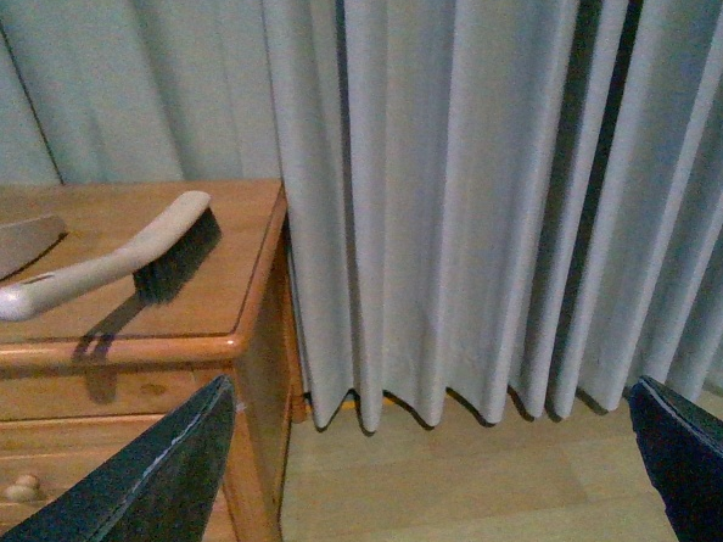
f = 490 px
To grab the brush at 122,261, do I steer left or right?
left
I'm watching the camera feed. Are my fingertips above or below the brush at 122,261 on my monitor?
below
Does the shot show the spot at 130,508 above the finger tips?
no
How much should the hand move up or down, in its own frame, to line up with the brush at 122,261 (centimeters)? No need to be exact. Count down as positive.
11
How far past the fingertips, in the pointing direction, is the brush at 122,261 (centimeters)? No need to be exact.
27
